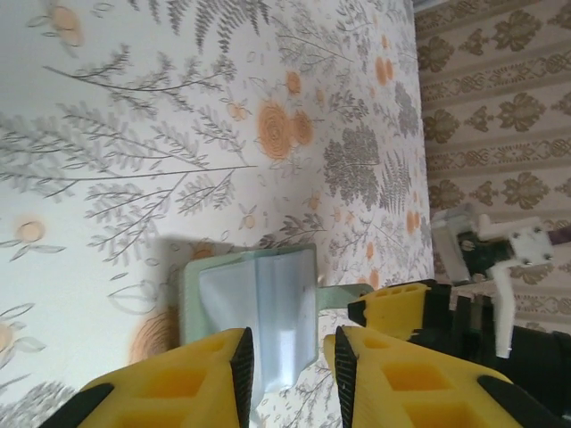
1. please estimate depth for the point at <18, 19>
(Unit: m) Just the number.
0.14
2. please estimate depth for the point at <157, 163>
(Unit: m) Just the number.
0.19
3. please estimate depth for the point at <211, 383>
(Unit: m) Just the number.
0.06
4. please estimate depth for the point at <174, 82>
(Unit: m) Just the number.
0.20
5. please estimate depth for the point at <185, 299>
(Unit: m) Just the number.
0.18
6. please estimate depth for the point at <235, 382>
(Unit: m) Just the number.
0.07
